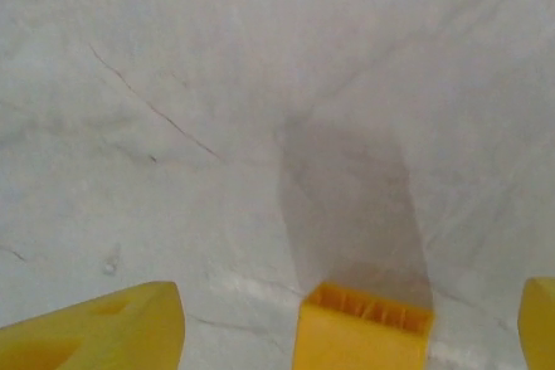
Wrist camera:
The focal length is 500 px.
The sideways and vertical offset from the gripper's axis to the yellow lego is 0.003 m to the right and 0.026 m down.
Depth-wise, along the approach, the yellow lego lies in front of the fingers by 0.011 m.
